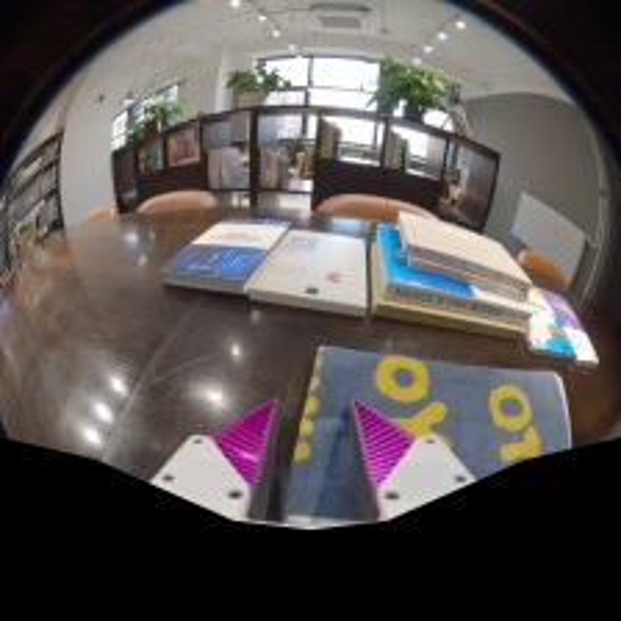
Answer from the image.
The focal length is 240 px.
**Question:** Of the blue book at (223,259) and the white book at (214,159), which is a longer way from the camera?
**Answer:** white book

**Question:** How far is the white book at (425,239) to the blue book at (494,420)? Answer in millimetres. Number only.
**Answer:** 242

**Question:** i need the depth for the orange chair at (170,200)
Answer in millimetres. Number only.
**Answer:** 707

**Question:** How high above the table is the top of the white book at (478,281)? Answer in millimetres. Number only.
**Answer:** 64

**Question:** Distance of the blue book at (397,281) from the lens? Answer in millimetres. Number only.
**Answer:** 272

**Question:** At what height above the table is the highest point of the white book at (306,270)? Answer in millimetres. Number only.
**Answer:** 19

